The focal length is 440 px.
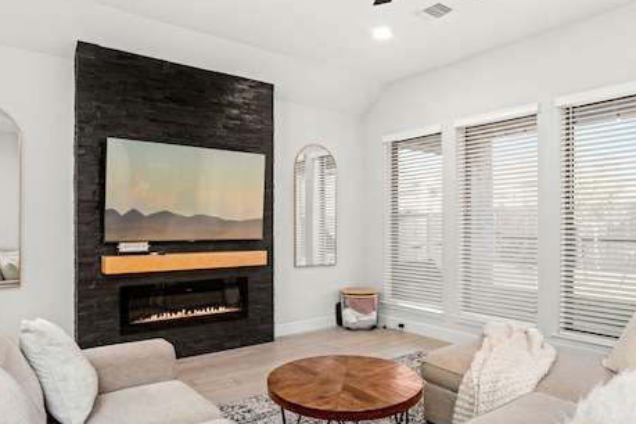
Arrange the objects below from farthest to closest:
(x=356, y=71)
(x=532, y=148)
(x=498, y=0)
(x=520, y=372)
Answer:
(x=356, y=71) → (x=532, y=148) → (x=498, y=0) → (x=520, y=372)

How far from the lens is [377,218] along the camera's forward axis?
565 centimetres

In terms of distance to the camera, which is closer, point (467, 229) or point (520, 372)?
point (520, 372)

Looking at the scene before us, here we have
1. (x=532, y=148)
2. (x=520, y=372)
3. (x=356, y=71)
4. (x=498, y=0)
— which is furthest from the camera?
(x=356, y=71)

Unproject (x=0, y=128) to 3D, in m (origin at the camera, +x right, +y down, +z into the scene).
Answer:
(-2.61, -0.69, 3.68)

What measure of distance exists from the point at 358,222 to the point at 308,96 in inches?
68.4

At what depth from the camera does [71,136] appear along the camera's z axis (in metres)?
3.96

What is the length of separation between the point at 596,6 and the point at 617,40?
324 millimetres

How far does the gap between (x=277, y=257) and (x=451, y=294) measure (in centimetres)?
199

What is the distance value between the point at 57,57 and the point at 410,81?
361cm

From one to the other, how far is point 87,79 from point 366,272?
3.81 meters

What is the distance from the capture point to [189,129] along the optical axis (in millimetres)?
4307

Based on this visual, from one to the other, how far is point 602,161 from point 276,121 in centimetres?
331

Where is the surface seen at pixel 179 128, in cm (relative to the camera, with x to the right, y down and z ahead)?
(-133, -80, 425)

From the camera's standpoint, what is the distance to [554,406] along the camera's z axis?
1.96 meters

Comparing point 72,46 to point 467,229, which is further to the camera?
point 467,229

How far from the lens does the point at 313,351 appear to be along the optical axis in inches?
174

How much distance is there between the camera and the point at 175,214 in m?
4.21

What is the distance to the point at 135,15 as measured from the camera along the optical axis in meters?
3.70

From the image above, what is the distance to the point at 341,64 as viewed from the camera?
484cm

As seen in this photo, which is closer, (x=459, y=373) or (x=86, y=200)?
(x=459, y=373)

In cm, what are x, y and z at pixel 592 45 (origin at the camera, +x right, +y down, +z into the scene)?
(229, -139, 363)

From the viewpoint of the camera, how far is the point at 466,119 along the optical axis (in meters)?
4.54
